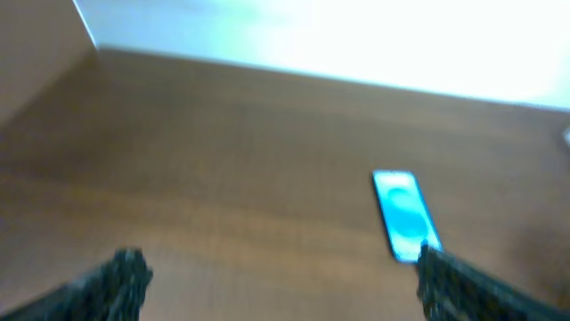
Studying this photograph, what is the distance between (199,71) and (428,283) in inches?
27.26

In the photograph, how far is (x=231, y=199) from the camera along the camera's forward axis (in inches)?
17.93

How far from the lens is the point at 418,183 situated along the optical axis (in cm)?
50.6

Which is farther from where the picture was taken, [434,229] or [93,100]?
[93,100]

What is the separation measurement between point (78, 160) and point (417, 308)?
0.562 meters

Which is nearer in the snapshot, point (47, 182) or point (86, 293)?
point (86, 293)

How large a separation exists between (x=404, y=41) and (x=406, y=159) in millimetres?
279

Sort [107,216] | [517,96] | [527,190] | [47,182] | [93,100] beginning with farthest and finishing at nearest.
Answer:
1. [517,96]
2. [93,100]
3. [527,190]
4. [47,182]
5. [107,216]

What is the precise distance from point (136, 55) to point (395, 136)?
2.106 feet

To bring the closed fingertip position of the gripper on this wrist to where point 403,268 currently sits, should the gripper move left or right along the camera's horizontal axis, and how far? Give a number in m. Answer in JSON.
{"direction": "right", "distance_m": 0.164}

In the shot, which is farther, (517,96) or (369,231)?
(517,96)

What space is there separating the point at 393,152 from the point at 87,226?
0.518m

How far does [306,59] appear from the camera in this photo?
2.282 feet

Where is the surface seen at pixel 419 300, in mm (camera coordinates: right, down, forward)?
(174, 182, 373)

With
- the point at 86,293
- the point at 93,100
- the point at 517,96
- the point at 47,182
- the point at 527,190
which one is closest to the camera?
the point at 86,293

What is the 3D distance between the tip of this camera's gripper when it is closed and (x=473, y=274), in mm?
54

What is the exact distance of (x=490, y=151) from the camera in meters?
0.576

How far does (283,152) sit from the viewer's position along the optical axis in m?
0.531

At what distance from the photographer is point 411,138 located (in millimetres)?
582

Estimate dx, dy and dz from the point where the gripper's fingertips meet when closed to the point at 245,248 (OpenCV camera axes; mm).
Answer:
(-56, 88, 308)

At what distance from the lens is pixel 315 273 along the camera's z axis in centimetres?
38.8

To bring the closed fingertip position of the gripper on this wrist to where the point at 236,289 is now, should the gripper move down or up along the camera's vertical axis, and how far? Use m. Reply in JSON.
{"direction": "down", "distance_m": 0.129}

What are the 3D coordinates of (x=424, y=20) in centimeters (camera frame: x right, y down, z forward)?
(28.9, -29.4, 59.8)

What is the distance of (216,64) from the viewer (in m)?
0.711

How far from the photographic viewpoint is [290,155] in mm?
527

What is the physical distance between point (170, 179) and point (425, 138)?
49.1 centimetres

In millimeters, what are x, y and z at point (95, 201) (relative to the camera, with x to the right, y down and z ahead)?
(-287, 62, 433)
